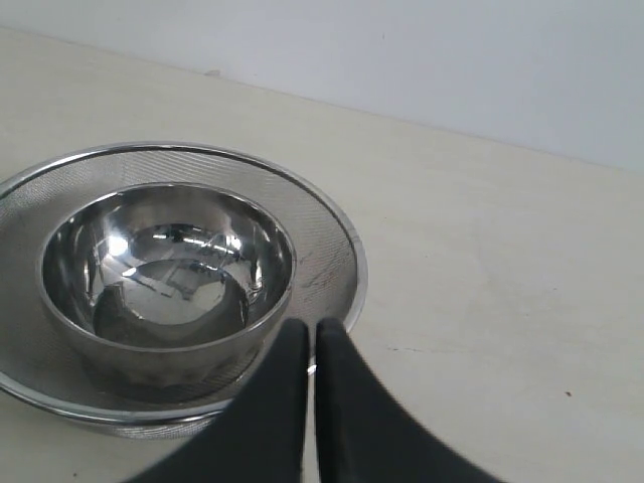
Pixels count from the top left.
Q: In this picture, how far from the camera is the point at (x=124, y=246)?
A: 31.6 cm
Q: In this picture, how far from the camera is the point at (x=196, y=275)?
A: 31.8 cm
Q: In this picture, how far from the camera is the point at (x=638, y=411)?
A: 33.7 cm
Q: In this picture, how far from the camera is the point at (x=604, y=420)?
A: 32.7 cm
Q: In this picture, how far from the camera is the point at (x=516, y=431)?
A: 30.9 cm
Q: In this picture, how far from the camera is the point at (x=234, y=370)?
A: 27.5 cm
